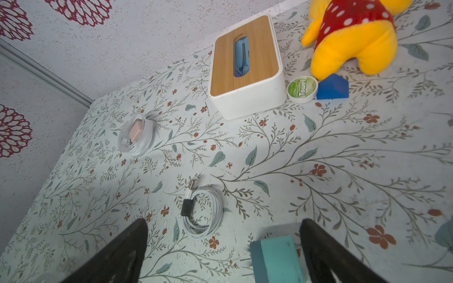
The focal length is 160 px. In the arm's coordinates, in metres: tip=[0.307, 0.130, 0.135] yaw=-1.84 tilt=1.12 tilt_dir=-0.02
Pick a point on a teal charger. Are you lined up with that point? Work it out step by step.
Teal charger: pixel (277, 259)
Spot straight below the gripper: (267, 240)
Gap right in the image ≈ 0.008 m
Gap up in the image ≈ -0.015 m
Image right, in the arm's axes = (cos(yaw), sin(yaw)) = (cos(-1.84), sin(-1.84)) = (-0.266, -0.964)
Image up, in the arm's axes = (-sin(yaw), cos(yaw)) = (0.964, -0.266)
Move = gap right × image right + gap up × image up = 0.008 × (-0.266, -0.964) + (-0.015) × (0.964, -0.266) = (-0.017, -0.004) m
Goal = tip + move = (0.307, 0.130) + (-0.017, -0.004) = (0.290, 0.126) m
Length of the move = √((-0.017)² + (-0.004)²) = 0.017 m
Lined up (within 0.02 m)? 0.017 < 0.02, so yes
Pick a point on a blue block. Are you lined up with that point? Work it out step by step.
Blue block: pixel (332, 87)
Spot straight below the gripper: (267, 240)
Gap right in the image ≈ 0.119 m
Gap up in the image ≈ 0.177 m
Image right, in the arm's axes = (cos(yaw), sin(yaw)) = (cos(-1.84), sin(-1.84)) = (-0.266, -0.964)
Image up, in the arm's axes = (-sin(yaw), cos(yaw)) = (0.964, -0.266)
Move = gap right × image right + gap up × image up = 0.119 × (-0.266, -0.964) + 0.177 × (0.964, -0.266) = (0.139, -0.162) m
Goal = tip + move = (0.307, 0.130) + (0.139, -0.162) = (0.446, -0.032) m
Length of the move = √(0.139² + (-0.162)²) = 0.213 m
Lined up (within 0.02 m)? 0.213 ≥ 0.02, so no
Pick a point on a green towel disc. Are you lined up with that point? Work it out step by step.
Green towel disc: pixel (302, 88)
Spot straight below the gripper: (267, 240)
Gap right in the image ≈ 0.084 m
Gap up in the image ≈ 0.196 m
Image right, in the arm's axes = (cos(yaw), sin(yaw)) = (cos(-1.84), sin(-1.84)) = (-0.266, -0.964)
Image up, in the arm's axes = (-sin(yaw), cos(yaw)) = (0.964, -0.266)
Move = gap right × image right + gap up × image up = 0.084 × (-0.266, -0.964) + 0.196 × (0.964, -0.266) = (0.167, -0.133) m
Goal = tip + move = (0.307, 0.130) + (0.167, -0.133) = (0.474, -0.003) m
Length of the move = √(0.167² + (-0.133)²) = 0.213 m
Lined up (within 0.02 m)? 0.213 ≥ 0.02, so no
